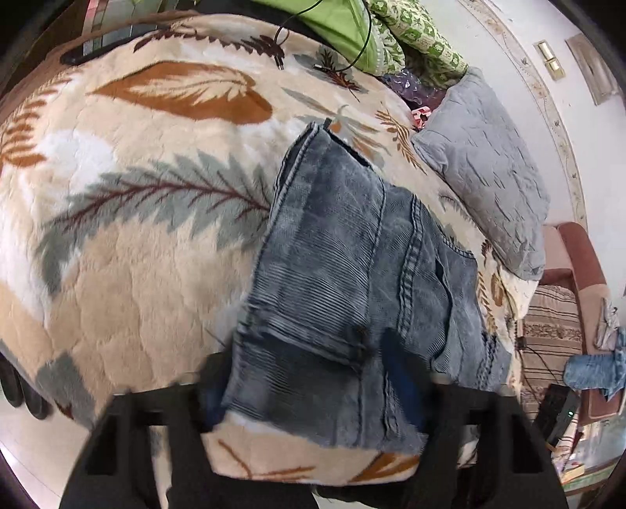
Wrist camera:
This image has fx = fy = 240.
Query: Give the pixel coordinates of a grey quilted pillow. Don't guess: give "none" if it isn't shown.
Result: (486, 167)
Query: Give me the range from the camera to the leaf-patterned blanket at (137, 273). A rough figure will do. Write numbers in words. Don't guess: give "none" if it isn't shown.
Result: ten centimetres
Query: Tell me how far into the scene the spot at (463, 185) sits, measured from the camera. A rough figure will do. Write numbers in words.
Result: forty-seven centimetres
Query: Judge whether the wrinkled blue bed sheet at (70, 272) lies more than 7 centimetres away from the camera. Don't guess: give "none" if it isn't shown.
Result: none
